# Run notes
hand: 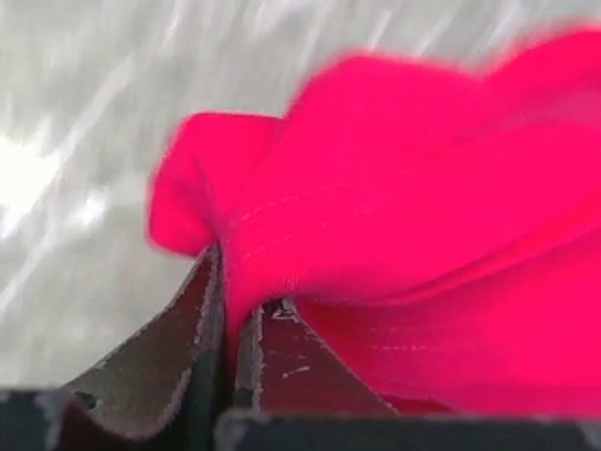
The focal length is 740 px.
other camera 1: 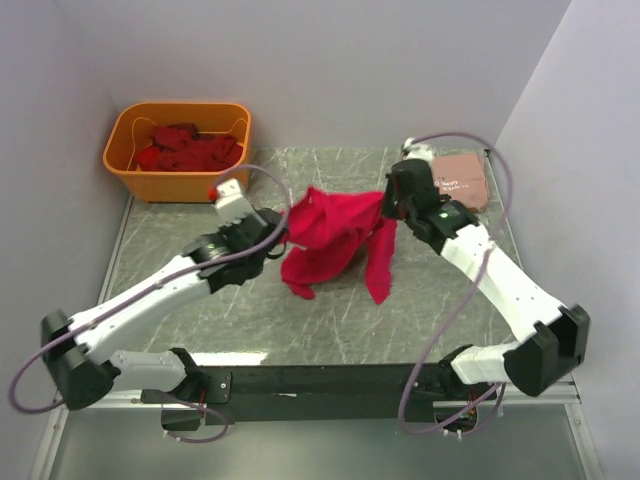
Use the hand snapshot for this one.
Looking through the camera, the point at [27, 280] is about 33.8 cm away.
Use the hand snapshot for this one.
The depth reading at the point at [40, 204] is 34.3 cm.
